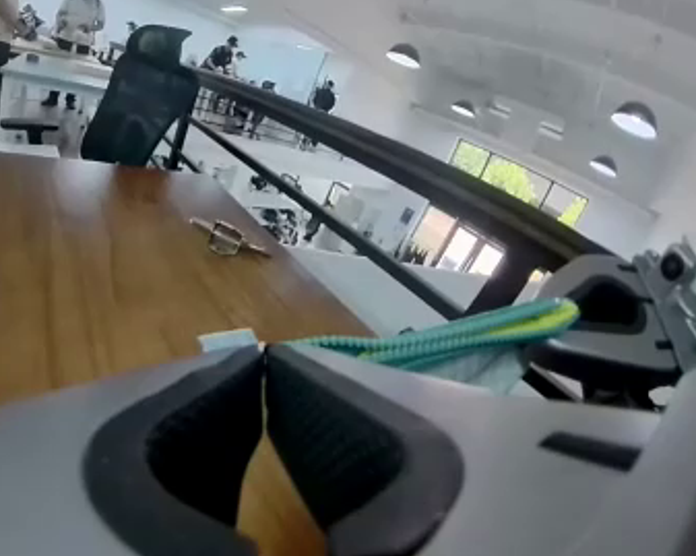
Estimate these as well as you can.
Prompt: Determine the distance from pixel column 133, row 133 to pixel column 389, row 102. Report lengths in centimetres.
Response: about 500.4 centimetres

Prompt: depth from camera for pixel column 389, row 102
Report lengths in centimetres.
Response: about 489.5 centimetres

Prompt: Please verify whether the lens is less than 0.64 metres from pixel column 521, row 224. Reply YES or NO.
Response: YES

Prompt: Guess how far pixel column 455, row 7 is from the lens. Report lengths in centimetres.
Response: about 353.5 centimetres

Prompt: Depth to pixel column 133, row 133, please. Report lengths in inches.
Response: about 33.0 inches

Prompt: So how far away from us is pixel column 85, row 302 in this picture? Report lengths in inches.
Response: about 11.2 inches

